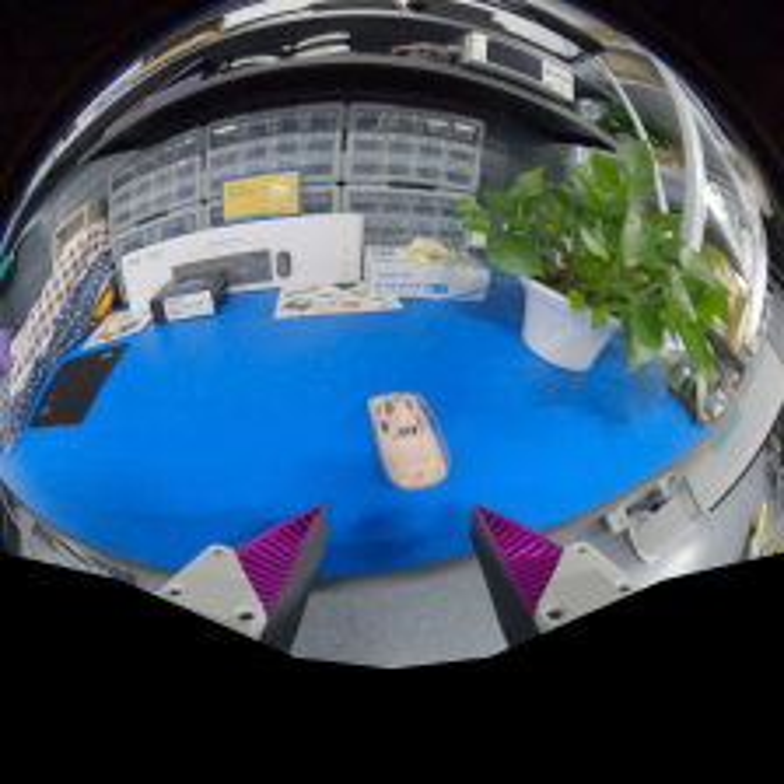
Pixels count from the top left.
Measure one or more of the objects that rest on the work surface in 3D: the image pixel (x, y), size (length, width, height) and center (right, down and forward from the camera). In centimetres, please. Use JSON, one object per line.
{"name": "beige toy car", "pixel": [414, 453], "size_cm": [9.8, 6.3, 1.9], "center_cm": [1.7, 4.1, 27.5]}

